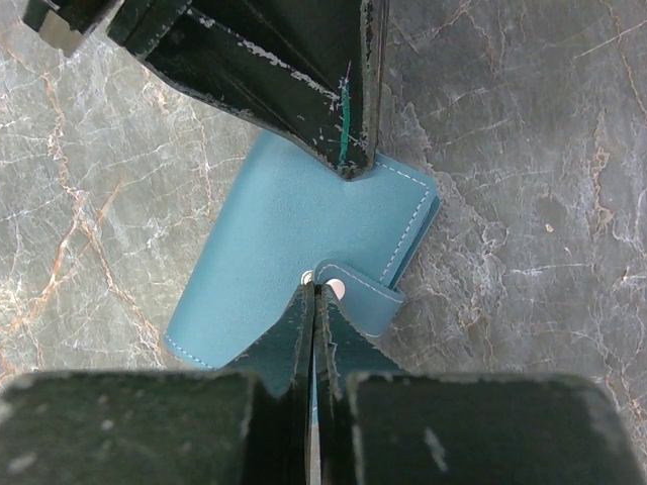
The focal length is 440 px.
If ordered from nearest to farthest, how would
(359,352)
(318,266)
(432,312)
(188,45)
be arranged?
(359,352)
(188,45)
(318,266)
(432,312)

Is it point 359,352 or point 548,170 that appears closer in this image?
point 359,352

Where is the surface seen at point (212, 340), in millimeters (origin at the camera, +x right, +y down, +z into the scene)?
(-43, 38, 168)

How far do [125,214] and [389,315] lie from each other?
4.88 inches

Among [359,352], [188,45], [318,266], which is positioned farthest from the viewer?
[318,266]

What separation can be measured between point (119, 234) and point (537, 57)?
0.630ft

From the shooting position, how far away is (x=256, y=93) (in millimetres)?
126

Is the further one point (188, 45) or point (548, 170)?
point (548, 170)

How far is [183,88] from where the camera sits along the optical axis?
0.380 ft

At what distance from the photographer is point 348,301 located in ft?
0.525

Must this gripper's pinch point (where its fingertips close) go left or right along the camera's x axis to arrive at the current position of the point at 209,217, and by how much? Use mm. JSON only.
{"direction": "left", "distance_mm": 47}

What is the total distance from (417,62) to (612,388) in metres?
0.161

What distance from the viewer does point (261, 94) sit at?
12.7cm

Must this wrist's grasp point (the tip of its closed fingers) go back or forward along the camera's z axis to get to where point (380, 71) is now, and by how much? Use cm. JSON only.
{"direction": "back", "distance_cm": 2.2}

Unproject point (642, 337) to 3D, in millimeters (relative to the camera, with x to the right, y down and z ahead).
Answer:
(134, 40, 184)

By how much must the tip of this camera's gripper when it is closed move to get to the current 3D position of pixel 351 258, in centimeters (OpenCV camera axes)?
(1.3, -1.2, 1.1)

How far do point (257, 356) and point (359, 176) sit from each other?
85mm

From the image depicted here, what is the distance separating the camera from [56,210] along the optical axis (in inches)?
7.74

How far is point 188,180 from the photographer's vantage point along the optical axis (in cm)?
19.0

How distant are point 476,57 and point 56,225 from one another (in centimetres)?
19.7

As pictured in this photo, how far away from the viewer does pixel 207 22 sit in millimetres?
102

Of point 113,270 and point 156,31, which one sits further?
point 113,270

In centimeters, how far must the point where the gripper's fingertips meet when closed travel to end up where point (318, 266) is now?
1.4

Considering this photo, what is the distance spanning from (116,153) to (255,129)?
0.207 ft

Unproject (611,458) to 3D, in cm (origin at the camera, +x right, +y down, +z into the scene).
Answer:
(2.0, 1.5, 3.0)

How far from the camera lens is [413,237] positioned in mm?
160

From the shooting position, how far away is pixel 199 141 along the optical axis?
188 mm
